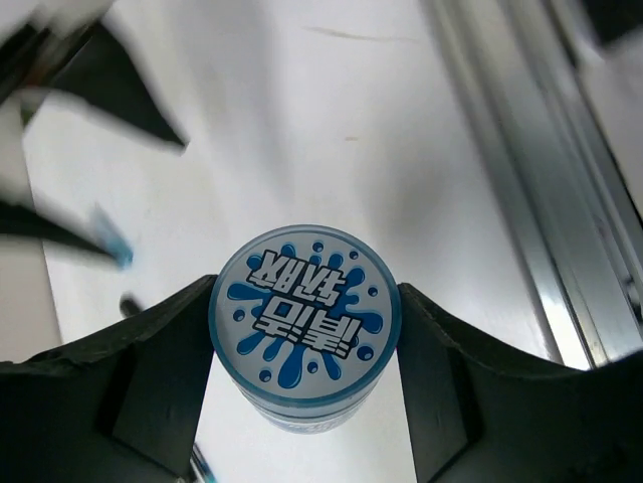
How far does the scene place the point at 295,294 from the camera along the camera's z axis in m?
0.128

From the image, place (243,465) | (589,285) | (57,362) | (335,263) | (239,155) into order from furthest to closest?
(243,465) → (239,155) → (589,285) → (335,263) → (57,362)

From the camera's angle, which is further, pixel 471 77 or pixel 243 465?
pixel 243 465

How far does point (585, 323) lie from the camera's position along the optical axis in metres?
0.218

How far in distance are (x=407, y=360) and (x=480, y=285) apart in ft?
0.489

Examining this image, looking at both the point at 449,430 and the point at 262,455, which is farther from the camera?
the point at 262,455

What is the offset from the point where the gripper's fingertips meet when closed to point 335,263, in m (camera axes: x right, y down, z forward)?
(0.011, -0.011, -0.016)

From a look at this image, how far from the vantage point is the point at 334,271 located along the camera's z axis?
13.2 cm

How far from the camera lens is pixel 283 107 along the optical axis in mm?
330

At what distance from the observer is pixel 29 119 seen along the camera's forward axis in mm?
665

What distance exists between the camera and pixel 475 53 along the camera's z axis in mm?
239

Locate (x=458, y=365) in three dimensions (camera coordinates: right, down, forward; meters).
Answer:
(0.027, 0.023, 0.077)

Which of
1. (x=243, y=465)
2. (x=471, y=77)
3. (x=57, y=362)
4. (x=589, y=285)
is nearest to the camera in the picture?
(x=57, y=362)

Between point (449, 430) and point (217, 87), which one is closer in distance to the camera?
point (449, 430)

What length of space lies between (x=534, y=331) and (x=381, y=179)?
0.139m

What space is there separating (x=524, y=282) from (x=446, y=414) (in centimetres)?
17.9

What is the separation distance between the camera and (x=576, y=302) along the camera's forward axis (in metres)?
0.219

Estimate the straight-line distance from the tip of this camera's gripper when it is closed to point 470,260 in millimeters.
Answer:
144

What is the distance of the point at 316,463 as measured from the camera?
1.123 feet

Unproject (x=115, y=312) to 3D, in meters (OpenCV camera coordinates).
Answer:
(-0.284, 0.092, 0.539)

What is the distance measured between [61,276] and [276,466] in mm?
493

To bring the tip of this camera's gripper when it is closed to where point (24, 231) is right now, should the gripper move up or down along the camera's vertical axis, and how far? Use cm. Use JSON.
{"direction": "up", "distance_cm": 2.3}

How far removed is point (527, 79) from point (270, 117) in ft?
0.654

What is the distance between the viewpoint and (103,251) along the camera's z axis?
21.1 cm

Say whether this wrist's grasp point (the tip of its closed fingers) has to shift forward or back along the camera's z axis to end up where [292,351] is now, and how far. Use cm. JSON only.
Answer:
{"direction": "back", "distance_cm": 3.4}

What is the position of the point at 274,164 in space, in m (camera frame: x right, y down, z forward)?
(-0.040, -0.070, 0.342)

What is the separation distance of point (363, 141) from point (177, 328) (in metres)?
0.220
